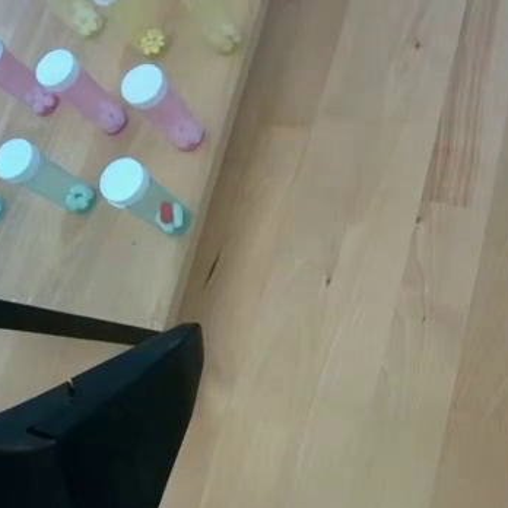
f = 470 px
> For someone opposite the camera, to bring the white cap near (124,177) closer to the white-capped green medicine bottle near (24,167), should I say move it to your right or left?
Right
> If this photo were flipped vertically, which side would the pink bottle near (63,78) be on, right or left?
Left
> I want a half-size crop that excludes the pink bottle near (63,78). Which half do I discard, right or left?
Left
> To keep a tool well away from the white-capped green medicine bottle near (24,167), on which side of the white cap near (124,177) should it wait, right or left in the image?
Right
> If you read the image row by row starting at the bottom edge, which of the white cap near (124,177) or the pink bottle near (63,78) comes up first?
The white cap
